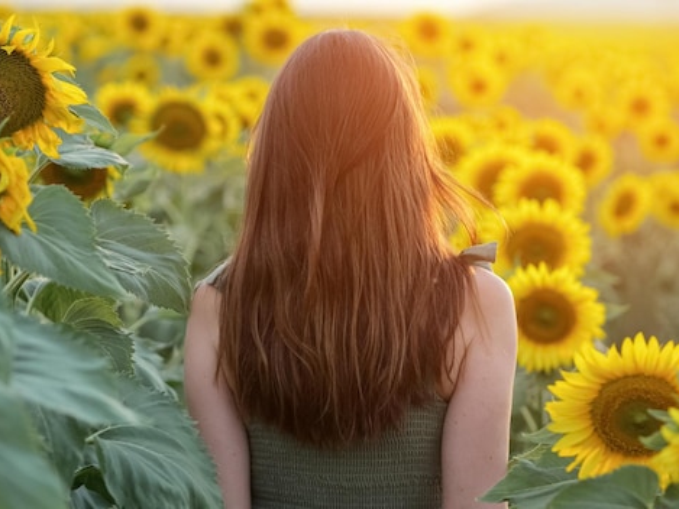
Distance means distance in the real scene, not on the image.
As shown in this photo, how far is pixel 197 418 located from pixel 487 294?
48cm

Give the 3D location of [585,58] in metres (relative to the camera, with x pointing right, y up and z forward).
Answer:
(1.86, 1.48, 10.39)

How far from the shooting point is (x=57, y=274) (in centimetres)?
141

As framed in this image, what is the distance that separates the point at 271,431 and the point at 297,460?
60mm

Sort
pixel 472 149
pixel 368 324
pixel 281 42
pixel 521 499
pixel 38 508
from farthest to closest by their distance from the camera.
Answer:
pixel 281 42, pixel 472 149, pixel 368 324, pixel 521 499, pixel 38 508

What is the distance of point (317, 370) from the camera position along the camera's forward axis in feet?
6.67

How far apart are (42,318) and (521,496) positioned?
71 centimetres

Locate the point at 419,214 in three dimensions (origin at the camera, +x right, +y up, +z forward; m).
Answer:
(0.12, 0.06, 2.09)

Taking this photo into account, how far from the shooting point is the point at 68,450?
142cm

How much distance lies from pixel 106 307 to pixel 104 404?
669mm

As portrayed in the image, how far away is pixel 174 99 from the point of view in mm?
5109

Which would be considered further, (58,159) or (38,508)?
(58,159)

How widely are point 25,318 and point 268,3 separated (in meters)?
7.51

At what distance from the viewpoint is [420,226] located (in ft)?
6.85

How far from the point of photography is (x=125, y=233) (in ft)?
5.92

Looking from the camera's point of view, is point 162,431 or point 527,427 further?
point 527,427

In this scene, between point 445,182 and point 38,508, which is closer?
point 38,508

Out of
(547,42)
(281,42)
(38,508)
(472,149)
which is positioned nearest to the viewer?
(38,508)

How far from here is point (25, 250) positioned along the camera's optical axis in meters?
1.41

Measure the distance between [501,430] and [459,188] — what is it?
43 centimetres

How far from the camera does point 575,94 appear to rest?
8.25 meters

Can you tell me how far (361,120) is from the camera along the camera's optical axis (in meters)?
2.06

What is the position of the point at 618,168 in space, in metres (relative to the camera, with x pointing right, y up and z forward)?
(1.63, 0.50, 8.02)
